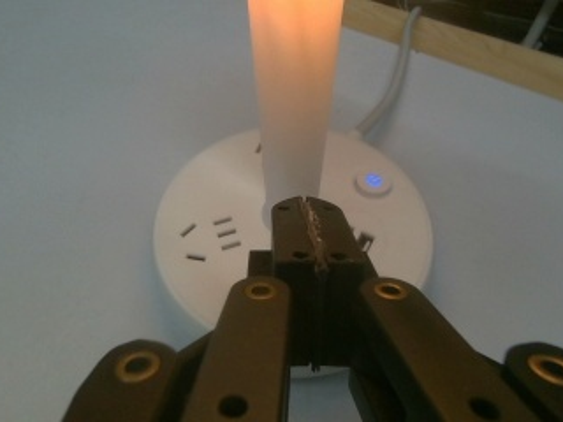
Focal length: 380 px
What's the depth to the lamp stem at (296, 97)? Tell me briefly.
Approximately 10.3 cm.
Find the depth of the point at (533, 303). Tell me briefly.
That's 17.0 cm.
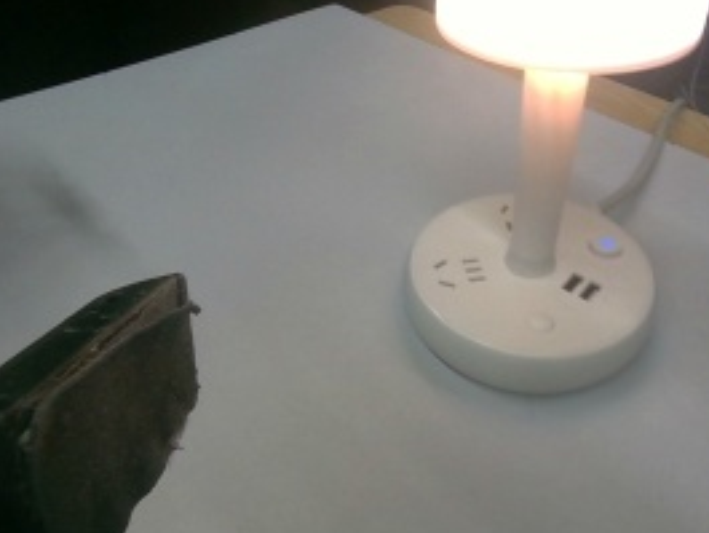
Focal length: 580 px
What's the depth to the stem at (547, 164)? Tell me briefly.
Approximately 22.2 cm.
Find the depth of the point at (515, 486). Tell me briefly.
That's 22.0 cm.
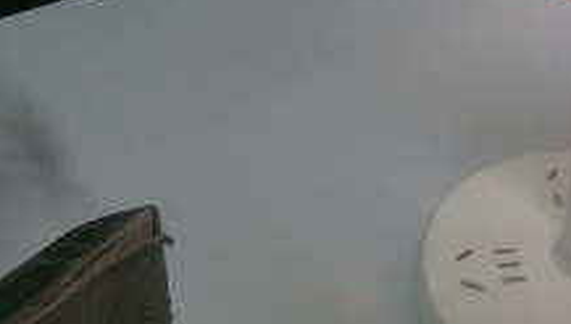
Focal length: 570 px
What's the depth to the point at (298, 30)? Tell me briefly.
Approximately 39.6 cm.
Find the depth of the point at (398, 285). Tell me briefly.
That's 22.5 cm.
